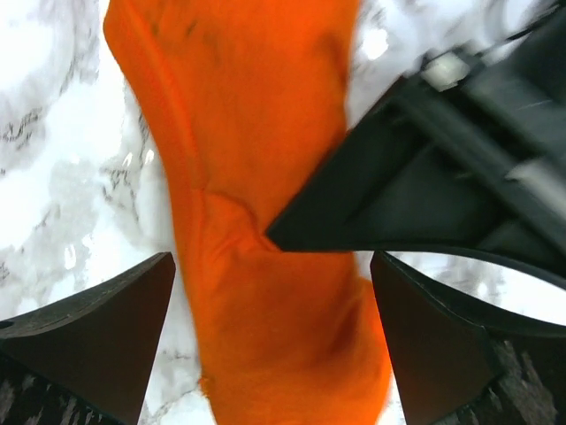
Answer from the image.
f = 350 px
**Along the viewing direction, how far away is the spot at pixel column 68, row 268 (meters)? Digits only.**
0.176

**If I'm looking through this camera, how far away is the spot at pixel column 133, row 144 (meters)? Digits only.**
0.177

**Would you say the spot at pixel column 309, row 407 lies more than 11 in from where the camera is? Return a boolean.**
false

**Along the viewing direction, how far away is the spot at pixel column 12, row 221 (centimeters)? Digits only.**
16.8

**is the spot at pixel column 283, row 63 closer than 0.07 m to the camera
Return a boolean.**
false

